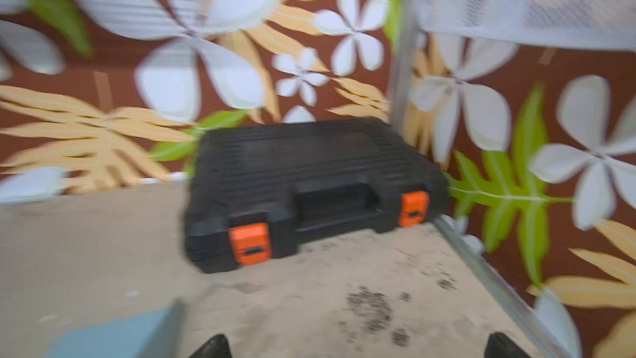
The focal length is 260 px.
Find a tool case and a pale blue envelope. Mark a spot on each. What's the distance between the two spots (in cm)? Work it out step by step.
Tool case: at (308, 178), depth ≈ 36.8 cm
Pale blue envelope: at (86, 354), depth ≈ 24.8 cm
Gap in the image plane ≈ 25.3 cm
Depth gap = 36.8 - 24.8 = 12.0 cm
Straight-line distance = √(gap in the image plane² + depth gap²) = √(25.3² + 12.0²) = 28.0 cm
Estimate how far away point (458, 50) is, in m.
0.428
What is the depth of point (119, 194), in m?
0.436
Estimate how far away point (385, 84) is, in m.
0.576
